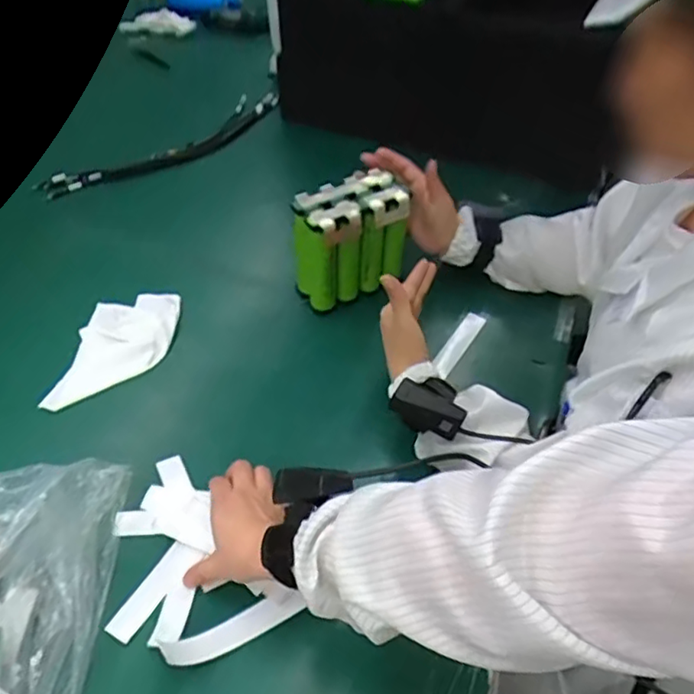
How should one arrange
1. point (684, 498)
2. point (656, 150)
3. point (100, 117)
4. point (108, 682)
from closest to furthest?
point (684, 498) < point (108, 682) < point (656, 150) < point (100, 117)

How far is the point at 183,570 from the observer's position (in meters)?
0.571

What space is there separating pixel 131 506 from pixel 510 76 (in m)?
0.638

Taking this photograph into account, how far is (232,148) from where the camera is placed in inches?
40.05

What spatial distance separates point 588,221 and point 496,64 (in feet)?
0.756

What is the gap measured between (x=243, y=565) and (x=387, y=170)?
0.486 m

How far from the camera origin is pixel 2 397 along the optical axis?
2.721ft

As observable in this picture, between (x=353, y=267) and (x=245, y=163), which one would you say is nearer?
(x=353, y=267)

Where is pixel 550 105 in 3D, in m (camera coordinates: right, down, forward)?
(0.223, -0.264, 0.672)

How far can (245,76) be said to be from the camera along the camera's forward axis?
3.804 ft

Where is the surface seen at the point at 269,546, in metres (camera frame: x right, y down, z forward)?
(-0.058, 0.150, 0.461)

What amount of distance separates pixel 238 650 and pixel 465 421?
11.14 inches

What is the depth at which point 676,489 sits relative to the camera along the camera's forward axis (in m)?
0.267

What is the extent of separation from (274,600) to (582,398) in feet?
1.088

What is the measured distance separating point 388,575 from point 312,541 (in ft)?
0.244

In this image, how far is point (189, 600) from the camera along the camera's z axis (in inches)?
21.73

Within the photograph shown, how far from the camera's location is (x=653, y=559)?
10.11 inches

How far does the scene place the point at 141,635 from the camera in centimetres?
53.3

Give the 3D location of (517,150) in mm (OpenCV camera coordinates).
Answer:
(234, -271, 844)

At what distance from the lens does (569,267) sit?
80.8 centimetres

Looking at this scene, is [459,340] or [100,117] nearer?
[459,340]

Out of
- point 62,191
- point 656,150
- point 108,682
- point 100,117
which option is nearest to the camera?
point 108,682
